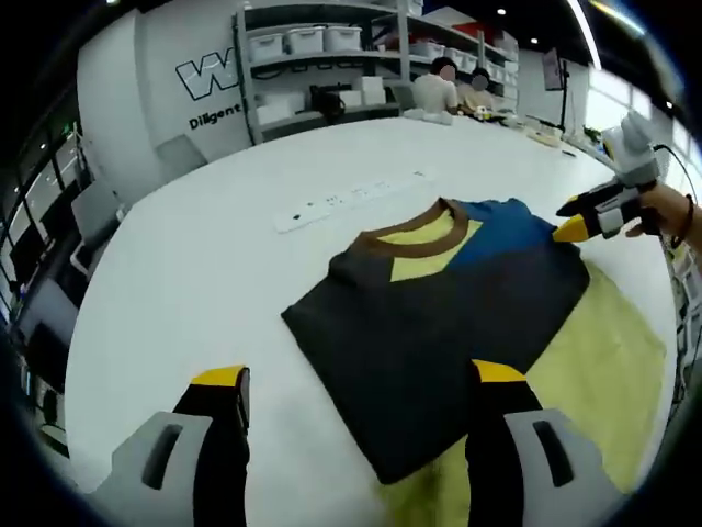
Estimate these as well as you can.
(1) Pixel 245,103: less than 300 centimetres from camera? (Y/N)
Solution: Y
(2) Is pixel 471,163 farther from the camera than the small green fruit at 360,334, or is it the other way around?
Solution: No small green fruit in view, so I can't say.
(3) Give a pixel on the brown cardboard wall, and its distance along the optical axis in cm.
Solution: I don't see the brown cardboard wall anywhere in the frame.
(4) ok so pixel 510,107 and the white tabletop at 197,286, which one is further away from the camera in this shot
Solution: pixel 510,107
